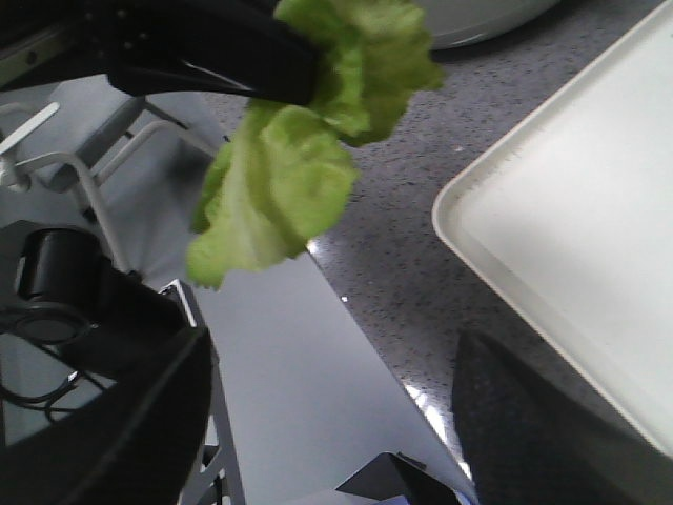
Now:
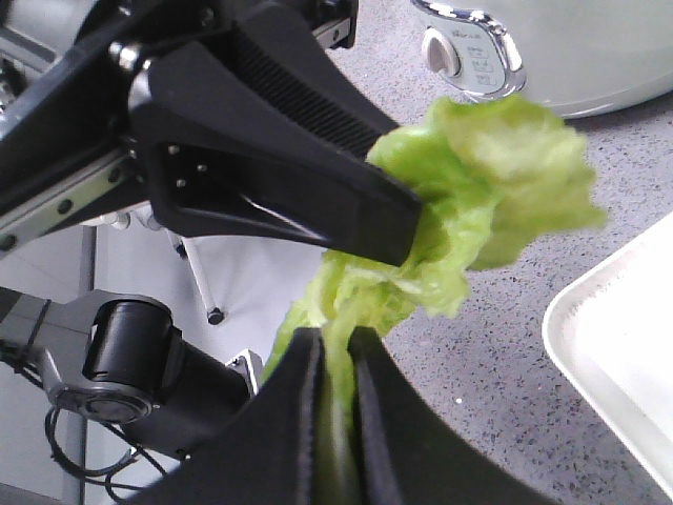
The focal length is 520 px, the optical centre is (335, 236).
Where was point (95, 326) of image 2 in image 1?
[23, 257]
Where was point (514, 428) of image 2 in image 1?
[414, 296]
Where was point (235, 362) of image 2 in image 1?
[165, 291]
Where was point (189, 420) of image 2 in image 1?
[126, 344]
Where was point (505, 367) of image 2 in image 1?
[406, 252]
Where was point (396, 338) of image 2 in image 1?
[317, 241]
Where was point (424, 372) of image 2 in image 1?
[341, 265]
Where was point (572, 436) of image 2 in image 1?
[458, 294]
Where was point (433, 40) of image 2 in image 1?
out of view
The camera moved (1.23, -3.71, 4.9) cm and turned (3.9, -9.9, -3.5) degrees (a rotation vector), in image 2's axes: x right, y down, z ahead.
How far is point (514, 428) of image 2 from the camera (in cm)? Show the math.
Same point in image 1: (414, 296)
Lens distortion: small
Without the rotation = (414, 296) rotated by (-3.9, 9.9, 3.5) degrees = (506, 343)
Shift in y = 343 - 428 = -85 px
Pixels from centre = 343 - 236 = 107 px
Depth = (focal length * move down - pixels from centre * move ahead) / shift = (520 * (-3.71) - 107 * 4.9) / (-85) = (-1929.2 - 524.3) / (-85) = -2453.5 / (-85) = 28.9 cm
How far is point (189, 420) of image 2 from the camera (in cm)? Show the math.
Same point in image 1: (126, 344)
Lens distortion: small
Without the rotation = (126, 344) rotated by (-3.9, 9.9, 3.5) degrees = (215, 365)
Shift in y = 365 - 420 = -55 px
Pixels from centre = 365 - 236 = 129 px
Depth = (focal length * move down - pixels from centre * move ahead) / shift = (520 * (-3.71) - 129 * 4.9) / (-55) = (-1929.2 - 632.1) / (-55) = -2561.3 / (-55) = 46.6 cm
